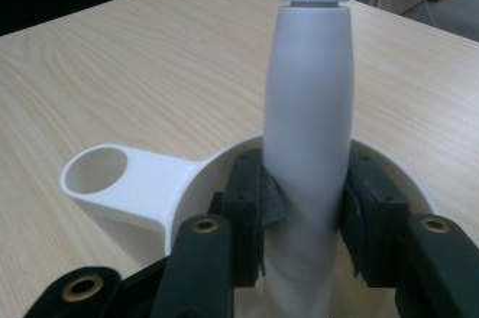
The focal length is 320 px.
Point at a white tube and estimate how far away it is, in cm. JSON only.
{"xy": [308, 88], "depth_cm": 7.5}
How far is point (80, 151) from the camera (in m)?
0.242
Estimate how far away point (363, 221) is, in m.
0.077
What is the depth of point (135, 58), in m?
0.329
